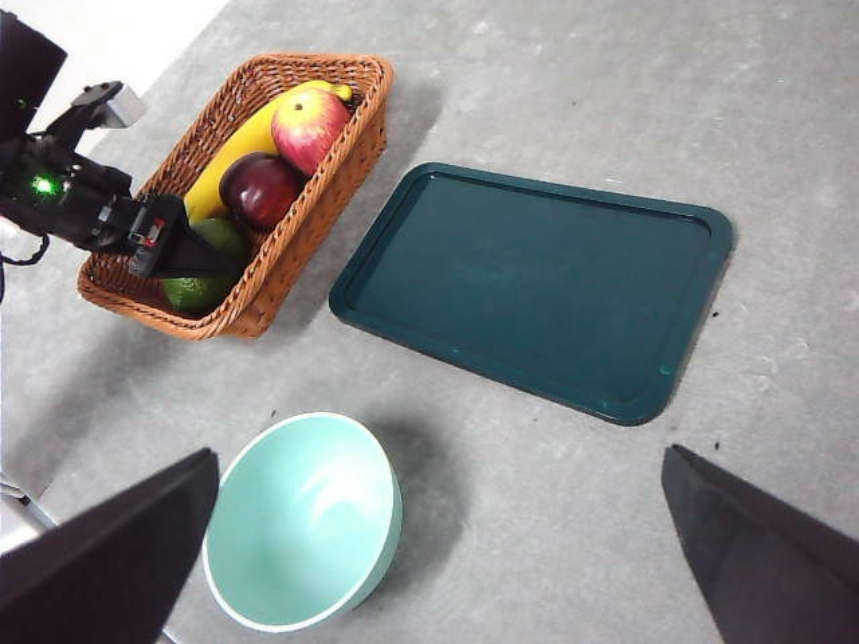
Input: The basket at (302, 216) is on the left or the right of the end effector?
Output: left
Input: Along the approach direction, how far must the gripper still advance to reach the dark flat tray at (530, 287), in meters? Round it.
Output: 0.30 meters
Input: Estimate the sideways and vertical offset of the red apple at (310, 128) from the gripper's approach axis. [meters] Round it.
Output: left 0.11 meters, up 0.04 meters
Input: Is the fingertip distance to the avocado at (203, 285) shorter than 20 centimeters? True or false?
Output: false
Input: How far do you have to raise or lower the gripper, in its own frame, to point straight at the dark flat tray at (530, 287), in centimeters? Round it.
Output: down 6 centimeters
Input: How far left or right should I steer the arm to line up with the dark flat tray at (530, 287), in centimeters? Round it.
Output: right 6 centimeters
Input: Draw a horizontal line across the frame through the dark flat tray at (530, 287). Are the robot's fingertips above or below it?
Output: below
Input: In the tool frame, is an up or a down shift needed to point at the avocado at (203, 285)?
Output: down
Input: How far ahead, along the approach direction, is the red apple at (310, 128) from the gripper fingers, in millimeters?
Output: 418 millimeters
